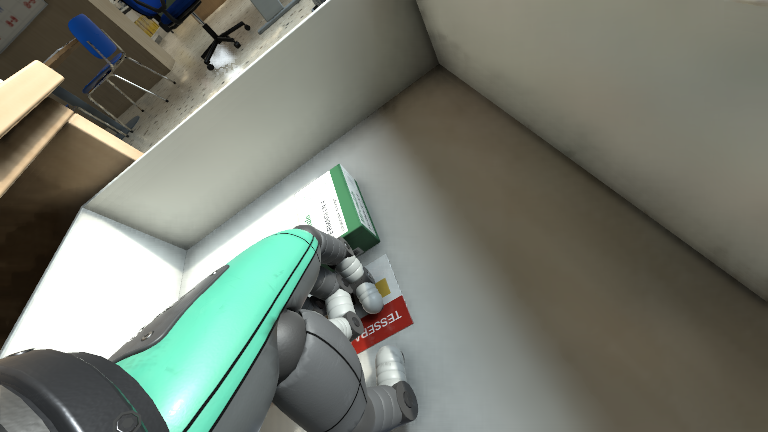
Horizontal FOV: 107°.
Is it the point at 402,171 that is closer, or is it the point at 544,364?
the point at 544,364

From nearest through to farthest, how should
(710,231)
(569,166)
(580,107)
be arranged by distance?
(710,231) < (580,107) < (569,166)

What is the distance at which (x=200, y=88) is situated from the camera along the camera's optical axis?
8.184 feet

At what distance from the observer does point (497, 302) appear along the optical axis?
0.516 ft

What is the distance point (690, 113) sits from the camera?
3.71 inches

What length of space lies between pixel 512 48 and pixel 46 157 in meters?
0.38

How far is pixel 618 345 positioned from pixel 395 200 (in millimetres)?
157

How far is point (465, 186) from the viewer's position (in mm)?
205

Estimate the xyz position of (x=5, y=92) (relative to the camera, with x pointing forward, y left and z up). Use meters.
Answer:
(0.188, 0.249, 0.081)

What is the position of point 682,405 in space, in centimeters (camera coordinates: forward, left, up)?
(10.9, -11.3, -7.2)

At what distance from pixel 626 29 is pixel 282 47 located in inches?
9.27

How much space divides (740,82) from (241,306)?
0.492 feet

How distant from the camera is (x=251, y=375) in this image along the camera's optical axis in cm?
7.2

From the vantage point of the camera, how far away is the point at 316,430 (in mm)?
96

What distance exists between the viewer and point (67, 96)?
282.1cm

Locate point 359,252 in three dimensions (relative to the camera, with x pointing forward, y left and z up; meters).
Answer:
(0.217, 0.018, -0.028)

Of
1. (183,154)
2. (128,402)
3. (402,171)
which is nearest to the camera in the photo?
(128,402)

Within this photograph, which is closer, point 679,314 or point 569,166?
point 679,314

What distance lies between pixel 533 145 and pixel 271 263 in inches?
7.16

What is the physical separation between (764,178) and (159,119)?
11.476 ft

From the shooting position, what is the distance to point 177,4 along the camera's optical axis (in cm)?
224.3

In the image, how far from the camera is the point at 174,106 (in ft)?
8.64

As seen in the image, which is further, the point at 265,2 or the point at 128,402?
the point at 265,2
